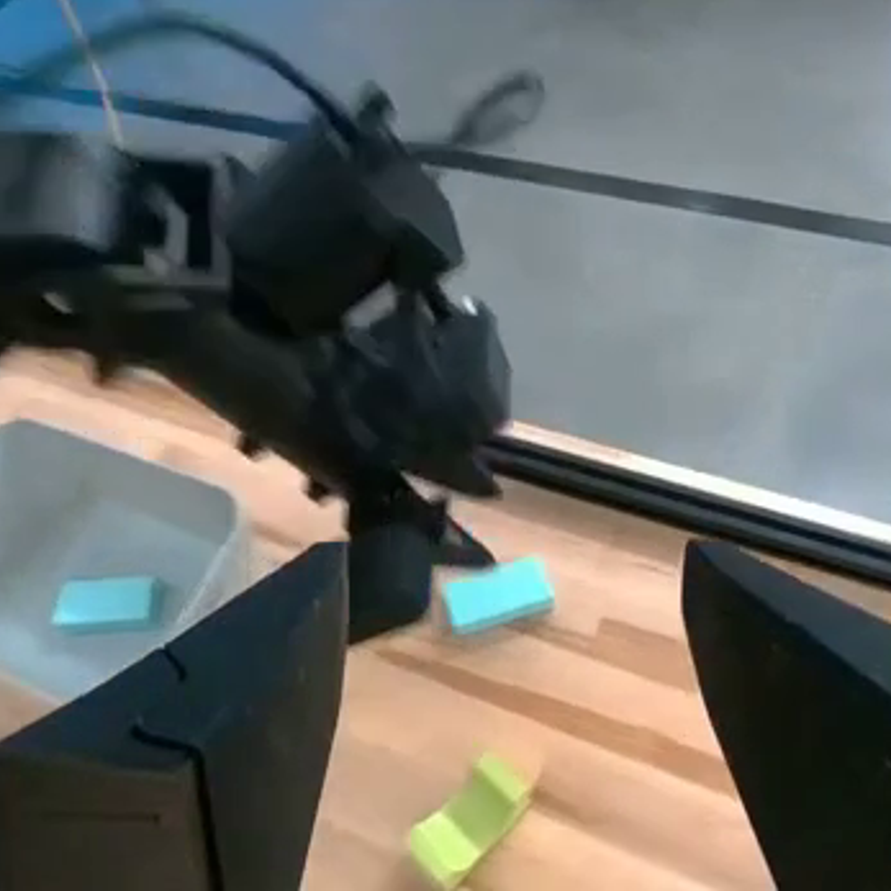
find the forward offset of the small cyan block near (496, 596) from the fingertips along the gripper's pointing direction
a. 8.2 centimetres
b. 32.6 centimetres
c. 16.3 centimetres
b. 32.6 centimetres
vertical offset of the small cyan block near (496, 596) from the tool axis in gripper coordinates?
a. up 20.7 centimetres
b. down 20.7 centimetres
b. down 20.7 centimetres
